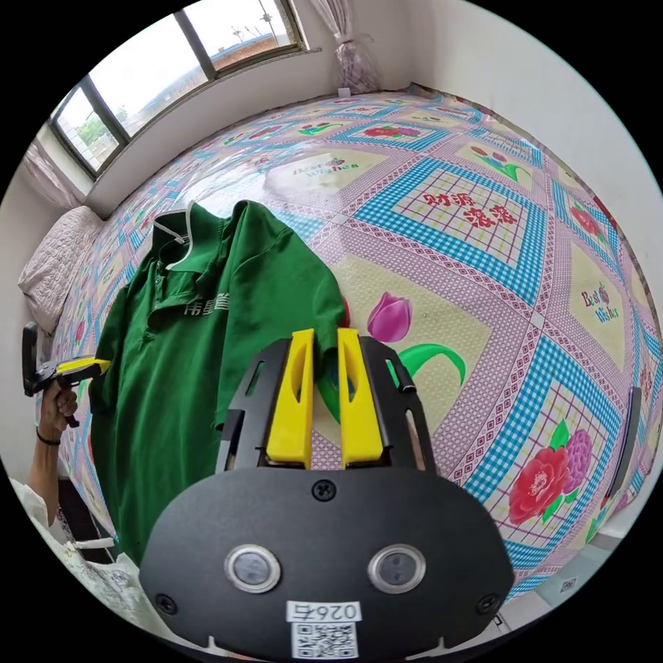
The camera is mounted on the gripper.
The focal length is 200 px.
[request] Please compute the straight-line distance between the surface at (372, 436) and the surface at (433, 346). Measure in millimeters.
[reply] 151 millimeters.
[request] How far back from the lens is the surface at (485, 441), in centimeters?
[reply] 14.4 centimeters.
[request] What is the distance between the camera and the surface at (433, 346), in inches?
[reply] 7.3 inches.
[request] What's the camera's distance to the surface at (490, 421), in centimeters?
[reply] 15.0 centimeters.
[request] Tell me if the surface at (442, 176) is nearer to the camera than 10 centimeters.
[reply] No.
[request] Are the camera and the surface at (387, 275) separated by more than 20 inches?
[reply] No.
